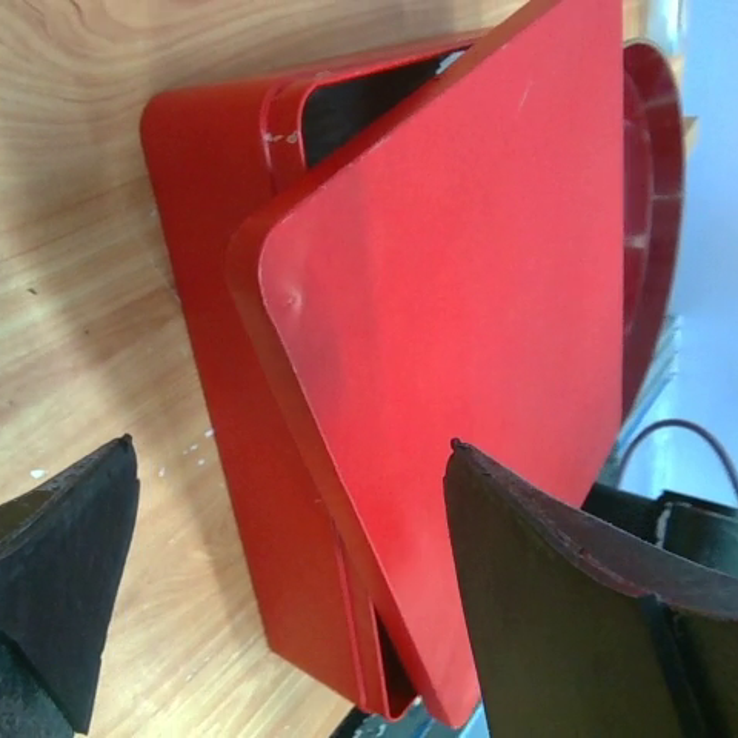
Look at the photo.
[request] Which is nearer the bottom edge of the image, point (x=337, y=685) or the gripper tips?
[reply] point (x=337, y=685)
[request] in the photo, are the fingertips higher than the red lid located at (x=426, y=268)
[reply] no
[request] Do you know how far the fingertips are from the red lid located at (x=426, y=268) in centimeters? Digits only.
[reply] 8.0
